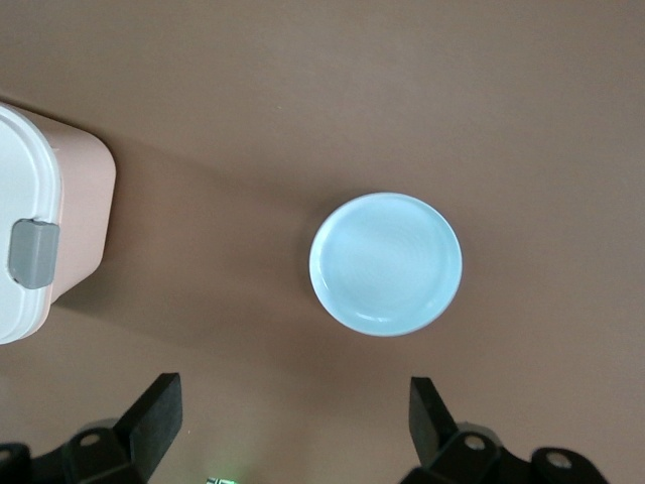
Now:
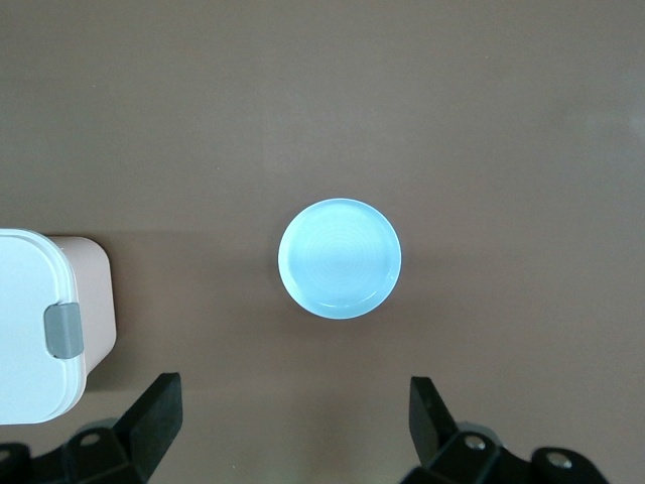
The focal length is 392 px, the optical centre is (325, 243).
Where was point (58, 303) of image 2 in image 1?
[34, 218]
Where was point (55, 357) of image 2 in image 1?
[15, 281]
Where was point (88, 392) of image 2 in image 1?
[54, 306]
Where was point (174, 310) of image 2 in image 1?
[175, 253]
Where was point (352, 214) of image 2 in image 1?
[419, 219]
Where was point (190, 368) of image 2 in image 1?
[176, 322]
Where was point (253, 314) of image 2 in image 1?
[263, 289]
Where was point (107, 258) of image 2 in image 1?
[114, 169]
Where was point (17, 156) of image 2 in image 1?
[35, 1]
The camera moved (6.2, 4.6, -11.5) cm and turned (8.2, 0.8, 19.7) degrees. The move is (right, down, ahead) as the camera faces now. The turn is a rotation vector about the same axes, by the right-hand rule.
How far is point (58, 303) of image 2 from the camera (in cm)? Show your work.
Match in image 1: (34, 218)
Lens distortion: small
With the camera's turn undone = (34, 218) rotated by (-8.2, -0.8, -19.7) degrees = (38, 377)
Disparity in y = 377 - 303 = 74 px
Pixels from centre = 377 - 243 = 134 px
Depth = (focal length × move down - pixels from centre × move ahead) / disparity = (392 × 4.6 - 134 × (-11.5)) / 74 = (1803.2 - (-1541)) / 74 = 3344.2 / 74 = 45.2 cm
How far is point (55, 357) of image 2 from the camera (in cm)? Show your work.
Match in image 1: (15, 281)
Lens distortion: small
With the camera's turn undone = (15, 281) rotated by (-8.2, -0.8, -19.7) degrees = (35, 449)
Disparity in y = 449 - 357 = 92 px
Pixels from centre = 449 - 243 = 206 px
Depth = (focal length × move down - pixels from centre × move ahead) / disparity = (392 × 4.6 - 206 × (-11.5)) / 92 = (1803.2 - (-2369)) / 92 = 4172.2 / 92 = 45.4 cm
